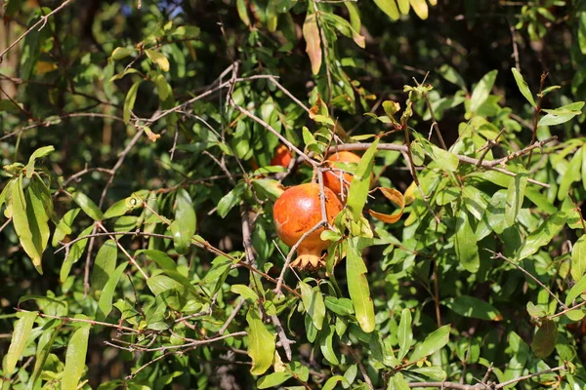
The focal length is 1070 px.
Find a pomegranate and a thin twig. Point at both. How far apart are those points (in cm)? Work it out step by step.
Pomegranate: at (303, 220), depth ≈ 92.2 cm
Thin twig: at (537, 114), depth ≈ 89.7 cm
Difference in the image plane ≈ 21.5 cm
Depth difference = 92.2 - 89.7 = 2.5 cm
Total distance = sqrt(difference in the image plane^2 + depth difference^2) = sqrt(21.5^2 + 2.5^2) = 21.6 cm
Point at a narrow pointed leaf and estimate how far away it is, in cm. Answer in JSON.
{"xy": [359, 286], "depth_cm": 86.5}
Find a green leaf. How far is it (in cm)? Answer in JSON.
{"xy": [24, 224], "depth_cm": 89.8}
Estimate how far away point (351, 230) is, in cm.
87.6
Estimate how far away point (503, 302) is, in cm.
114.8
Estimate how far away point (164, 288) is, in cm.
97.9
